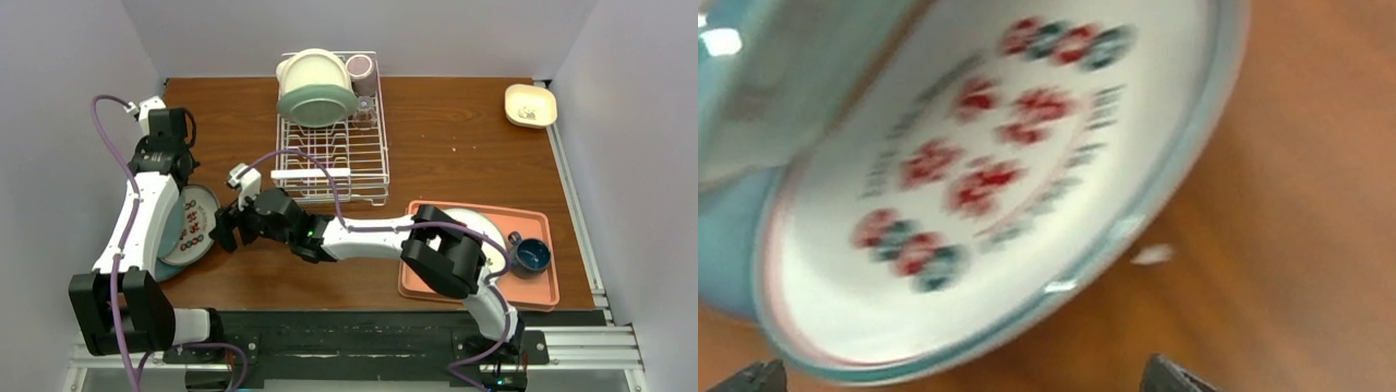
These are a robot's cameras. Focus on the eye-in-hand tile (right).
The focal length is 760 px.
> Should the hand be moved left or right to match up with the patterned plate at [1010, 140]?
Right.
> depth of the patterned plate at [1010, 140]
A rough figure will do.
Approximately 270 millimeters.
